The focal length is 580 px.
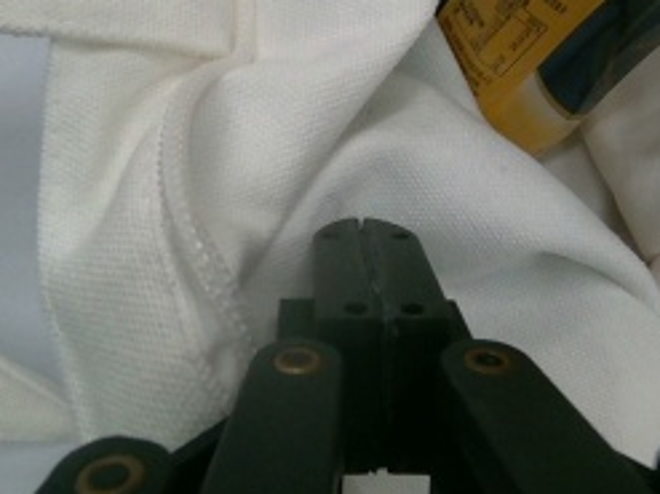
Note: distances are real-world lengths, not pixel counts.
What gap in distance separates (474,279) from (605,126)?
0.301 ft

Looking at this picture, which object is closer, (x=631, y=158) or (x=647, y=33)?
(x=647, y=33)

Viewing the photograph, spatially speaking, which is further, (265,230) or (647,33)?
(647,33)

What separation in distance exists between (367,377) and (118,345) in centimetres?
3.6

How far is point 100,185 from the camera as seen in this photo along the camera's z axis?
88 mm

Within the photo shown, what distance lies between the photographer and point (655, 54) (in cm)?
17.9

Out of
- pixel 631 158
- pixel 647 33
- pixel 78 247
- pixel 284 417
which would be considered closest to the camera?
pixel 284 417

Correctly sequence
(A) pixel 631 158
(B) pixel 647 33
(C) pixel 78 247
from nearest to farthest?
(C) pixel 78 247 → (B) pixel 647 33 → (A) pixel 631 158

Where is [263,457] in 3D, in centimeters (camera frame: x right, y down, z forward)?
(-0.7, 2.1, 5.7)

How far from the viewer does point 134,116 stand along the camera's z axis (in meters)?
0.09

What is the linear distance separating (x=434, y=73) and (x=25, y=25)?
0.09 m

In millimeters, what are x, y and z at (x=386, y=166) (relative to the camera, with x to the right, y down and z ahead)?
(10, -15, 105)

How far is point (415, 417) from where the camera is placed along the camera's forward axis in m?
0.08

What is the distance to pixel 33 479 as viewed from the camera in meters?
0.14

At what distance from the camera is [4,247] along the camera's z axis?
5.76 inches

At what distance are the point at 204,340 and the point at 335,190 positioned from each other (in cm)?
3.9

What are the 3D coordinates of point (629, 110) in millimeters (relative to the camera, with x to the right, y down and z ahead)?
(88, -40, 172)

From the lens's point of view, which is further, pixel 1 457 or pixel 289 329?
pixel 1 457

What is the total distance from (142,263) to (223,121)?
0.03 m

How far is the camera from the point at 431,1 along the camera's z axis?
4.11 inches

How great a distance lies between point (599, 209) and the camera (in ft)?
0.56

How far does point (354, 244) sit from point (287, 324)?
2.1cm

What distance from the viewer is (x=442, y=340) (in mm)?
78
